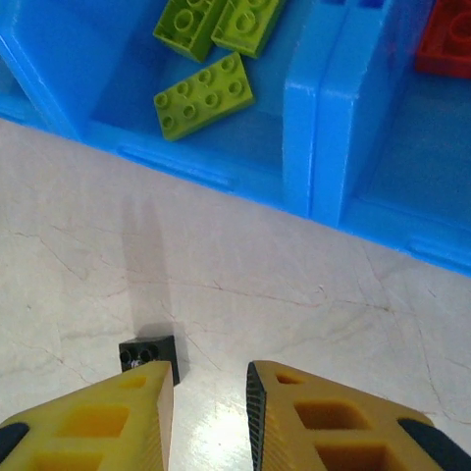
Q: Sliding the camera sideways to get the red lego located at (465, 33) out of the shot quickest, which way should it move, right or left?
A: left
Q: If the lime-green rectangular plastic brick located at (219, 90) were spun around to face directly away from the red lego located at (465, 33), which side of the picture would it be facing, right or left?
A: left
